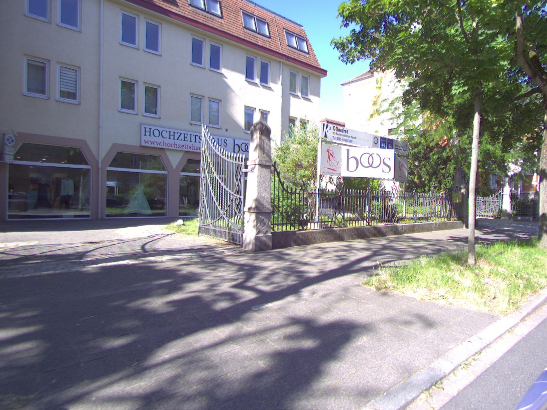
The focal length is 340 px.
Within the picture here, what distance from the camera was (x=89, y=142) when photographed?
15.3 m

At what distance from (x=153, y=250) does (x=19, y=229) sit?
20.0 ft

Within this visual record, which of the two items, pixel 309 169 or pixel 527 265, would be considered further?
pixel 309 169

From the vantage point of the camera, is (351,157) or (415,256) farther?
(351,157)

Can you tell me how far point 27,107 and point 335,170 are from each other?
12.5 m

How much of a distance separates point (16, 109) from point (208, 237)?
10.5 m

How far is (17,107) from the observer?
1374cm

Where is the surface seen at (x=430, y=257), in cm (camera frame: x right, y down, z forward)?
(323, 104, 687)

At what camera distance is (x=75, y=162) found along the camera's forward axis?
15.1m

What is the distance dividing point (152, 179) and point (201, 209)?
15.6 meters

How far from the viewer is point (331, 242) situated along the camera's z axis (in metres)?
9.03

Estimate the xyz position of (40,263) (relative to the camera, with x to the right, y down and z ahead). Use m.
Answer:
(-3.89, 0.93, 5.81)

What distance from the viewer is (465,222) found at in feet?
48.6

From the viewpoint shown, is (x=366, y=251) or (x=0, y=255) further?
(x=366, y=251)

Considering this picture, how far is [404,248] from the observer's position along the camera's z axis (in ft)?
28.1

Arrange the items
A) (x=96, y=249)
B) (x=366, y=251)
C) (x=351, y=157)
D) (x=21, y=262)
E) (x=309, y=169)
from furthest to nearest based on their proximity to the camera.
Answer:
(x=309, y=169), (x=351, y=157), (x=366, y=251), (x=96, y=249), (x=21, y=262)

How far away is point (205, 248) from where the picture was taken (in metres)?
7.65

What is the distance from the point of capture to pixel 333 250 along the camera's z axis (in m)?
7.88

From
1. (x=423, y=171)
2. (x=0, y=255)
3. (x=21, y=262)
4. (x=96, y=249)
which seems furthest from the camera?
(x=423, y=171)

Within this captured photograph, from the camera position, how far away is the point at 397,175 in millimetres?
14006

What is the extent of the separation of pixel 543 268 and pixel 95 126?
16643mm

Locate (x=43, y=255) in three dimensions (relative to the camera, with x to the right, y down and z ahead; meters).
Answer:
(-4.34, 0.91, 6.58)

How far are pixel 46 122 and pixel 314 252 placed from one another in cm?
1310
